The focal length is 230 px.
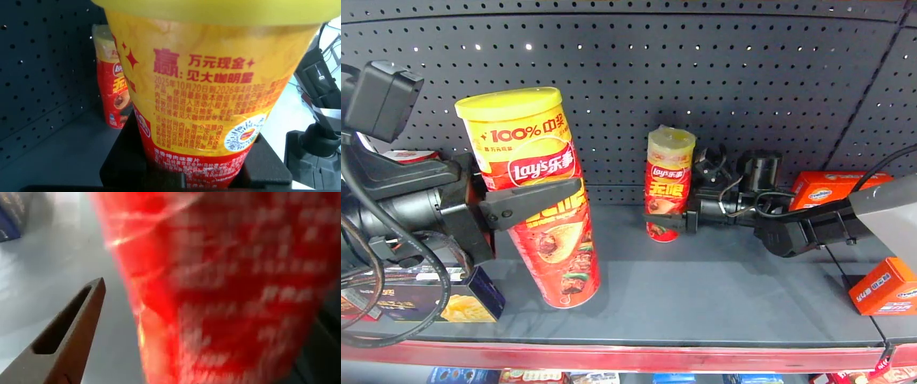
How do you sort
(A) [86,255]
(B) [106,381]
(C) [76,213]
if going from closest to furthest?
(B) [106,381], (A) [86,255], (C) [76,213]

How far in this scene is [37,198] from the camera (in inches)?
15.64

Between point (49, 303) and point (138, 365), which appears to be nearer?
point (138, 365)

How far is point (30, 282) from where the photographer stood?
25.4 centimetres

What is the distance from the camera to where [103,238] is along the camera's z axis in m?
0.304

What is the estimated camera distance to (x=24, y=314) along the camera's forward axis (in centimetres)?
22.4

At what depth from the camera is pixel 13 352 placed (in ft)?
0.646

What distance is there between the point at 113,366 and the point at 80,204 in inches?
11.47

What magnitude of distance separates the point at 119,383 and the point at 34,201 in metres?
0.361

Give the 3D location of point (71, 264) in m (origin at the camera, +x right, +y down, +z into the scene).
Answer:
(-0.115, -0.027, 0.272)

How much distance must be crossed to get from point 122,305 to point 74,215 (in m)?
0.202

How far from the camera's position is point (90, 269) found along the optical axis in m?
0.263

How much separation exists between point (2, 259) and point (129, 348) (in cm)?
21.4

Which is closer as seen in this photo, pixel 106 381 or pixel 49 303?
pixel 106 381

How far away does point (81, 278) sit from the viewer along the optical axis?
9.99 inches

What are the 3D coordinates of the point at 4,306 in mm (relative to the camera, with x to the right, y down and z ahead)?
(-167, 19, 233)

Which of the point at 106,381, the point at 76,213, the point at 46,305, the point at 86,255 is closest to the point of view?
the point at 106,381

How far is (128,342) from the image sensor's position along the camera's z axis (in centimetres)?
19.6

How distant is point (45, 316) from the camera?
0.221 meters

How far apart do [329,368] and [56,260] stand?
11.16 inches

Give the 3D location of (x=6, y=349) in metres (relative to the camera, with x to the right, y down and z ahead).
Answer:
(-0.141, 0.054, 0.199)

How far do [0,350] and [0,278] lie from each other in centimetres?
10.0

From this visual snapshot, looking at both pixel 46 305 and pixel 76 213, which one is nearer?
pixel 46 305
